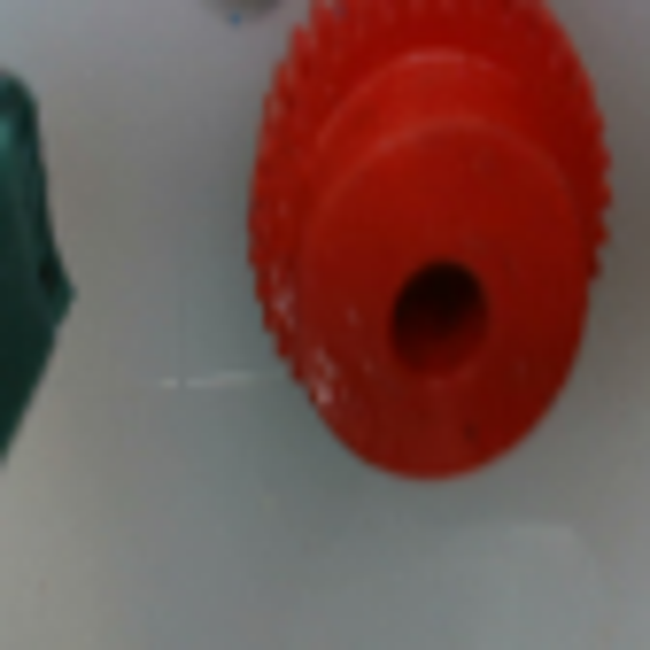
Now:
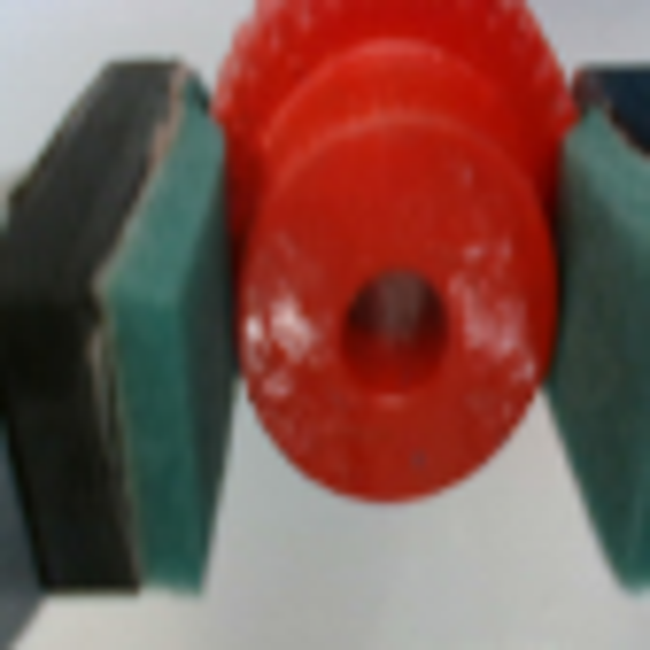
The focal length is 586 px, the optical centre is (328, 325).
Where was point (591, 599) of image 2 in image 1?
out of view
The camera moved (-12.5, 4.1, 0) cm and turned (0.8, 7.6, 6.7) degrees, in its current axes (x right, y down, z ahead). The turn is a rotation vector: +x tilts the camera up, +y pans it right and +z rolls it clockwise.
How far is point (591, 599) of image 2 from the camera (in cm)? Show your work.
Same point in image 1: out of view, so can't triangulate
Depth by eye ≈ 41.2 cm
